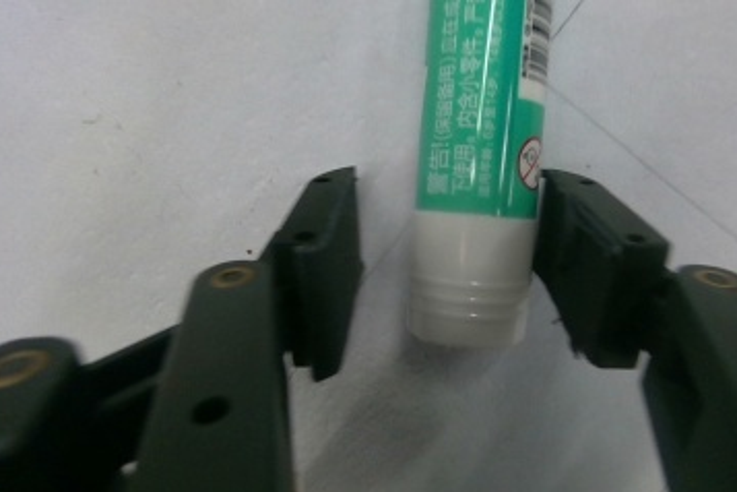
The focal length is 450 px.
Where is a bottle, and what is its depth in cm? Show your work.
Location: (475, 216)
Endpoints: (419, 167), (538, 176)
Size in the image = sqrt((538 - 419)**2 + (176 - 167)**2) = 119 px
Real size ~ 2.3 cm
Distance from the camera = focal length * real size / size in the image = 450 * 2.3 / 119 = 8.7 cm
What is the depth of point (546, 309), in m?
0.11
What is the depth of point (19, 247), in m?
0.11
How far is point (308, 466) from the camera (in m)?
0.11
